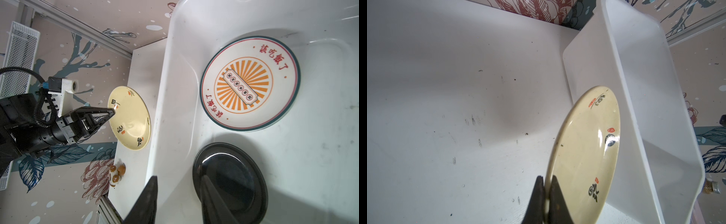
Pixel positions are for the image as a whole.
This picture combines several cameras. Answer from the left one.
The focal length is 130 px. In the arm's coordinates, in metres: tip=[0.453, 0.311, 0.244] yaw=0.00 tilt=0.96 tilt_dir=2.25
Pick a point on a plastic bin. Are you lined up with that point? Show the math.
Plastic bin: pixel (174, 96)
Going straight down, the gripper lands at: (246, 156)
Gap right in the image ≈ -0.099 m
Gap up in the image ≈ 0.111 m
Image right, in the arm's axes = (cos(yaw), sin(yaw)) = (cos(0.00), sin(0.00)) = (1.000, 0.000)
Image up, in the arm's axes = (-sin(yaw), cos(yaw)) = (0.000, 1.000)
Move = gap right * image right + gap up * image up = -0.099 * (1.000, 0.000) + 0.111 * (0.000, 1.000) = (-0.099, 0.111) m
Goal = tip + move = (0.453, 0.311) + (-0.099, 0.111) = (0.354, 0.422) m
Distance to move = sqrt((-0.099)^2 + 0.111^2) = 0.149 m
Lined up (within 0.02 m)? 0.149 >= 0.02, so no
